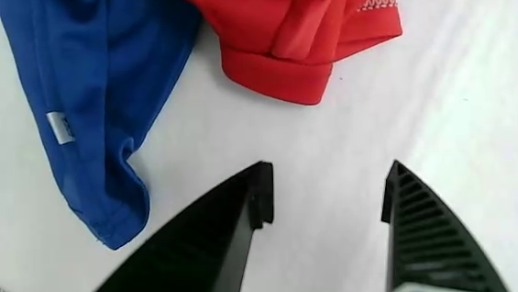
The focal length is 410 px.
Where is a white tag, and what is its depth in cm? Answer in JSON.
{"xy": [58, 120], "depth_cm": 17.4}
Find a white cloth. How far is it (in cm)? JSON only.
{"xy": [473, 98], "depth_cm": 17.0}
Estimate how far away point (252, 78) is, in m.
0.175
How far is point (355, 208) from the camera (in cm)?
18.3
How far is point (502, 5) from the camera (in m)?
0.166
